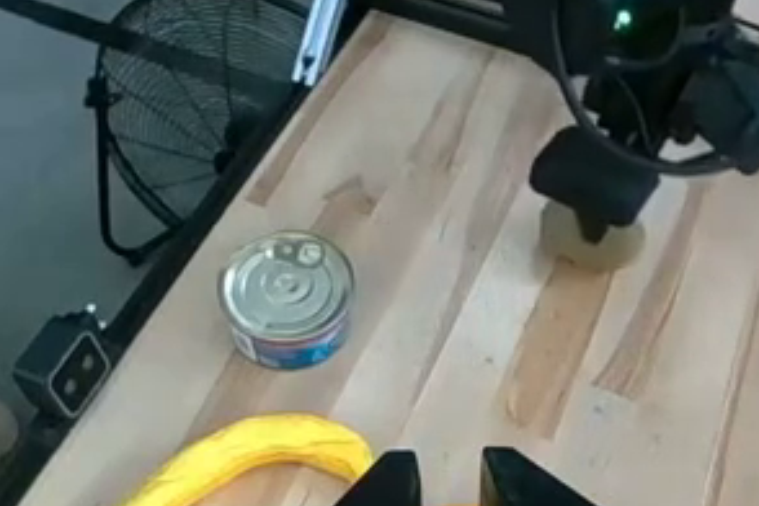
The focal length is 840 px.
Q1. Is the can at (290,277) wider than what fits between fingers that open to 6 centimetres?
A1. yes

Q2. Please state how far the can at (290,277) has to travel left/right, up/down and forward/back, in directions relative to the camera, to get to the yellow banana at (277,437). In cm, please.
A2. 0.2 centimetres to the left; 9.6 centimetres down; 4.8 centimetres back

